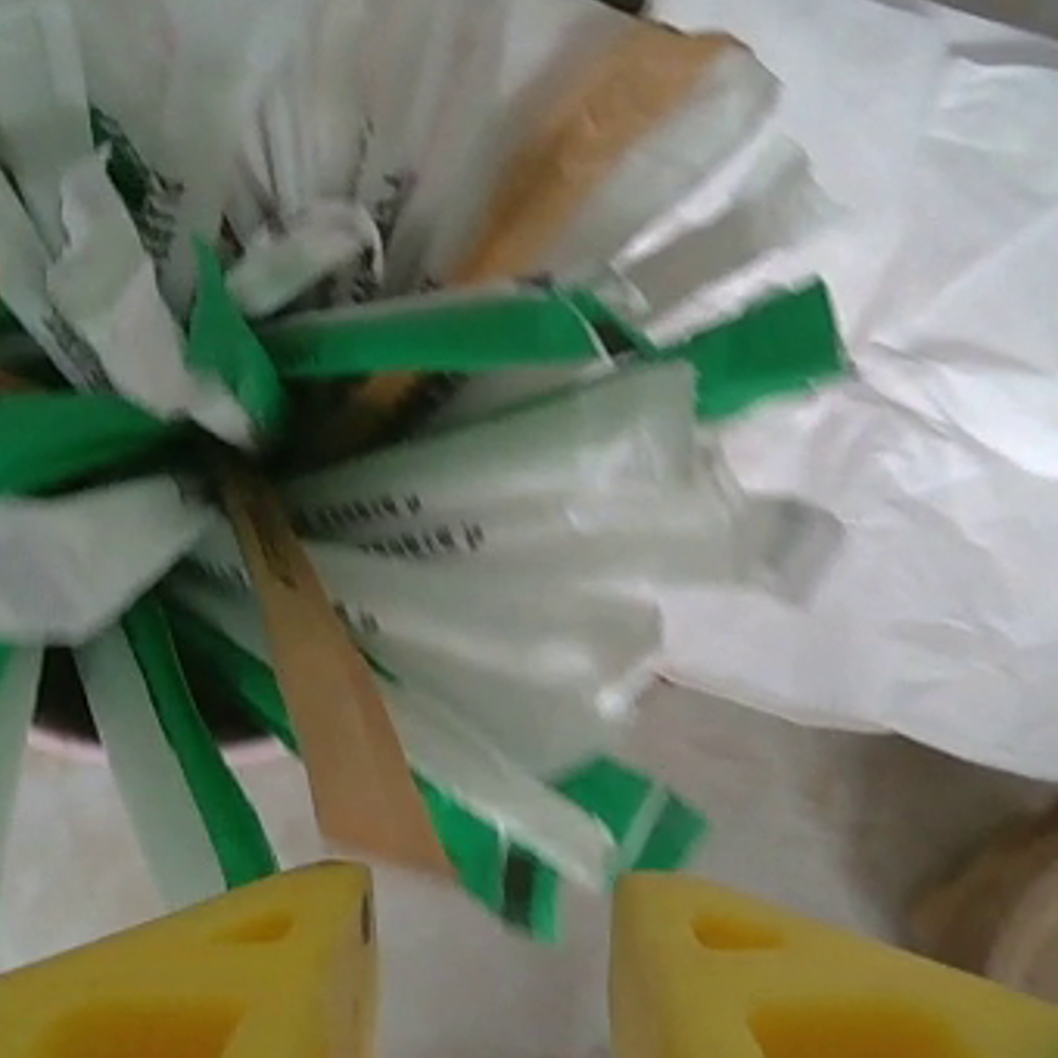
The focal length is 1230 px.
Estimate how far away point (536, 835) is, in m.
0.140
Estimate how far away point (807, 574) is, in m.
0.143
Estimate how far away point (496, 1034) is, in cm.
35.5
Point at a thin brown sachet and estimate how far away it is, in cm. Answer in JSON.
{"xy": [371, 813], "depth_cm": 13.2}
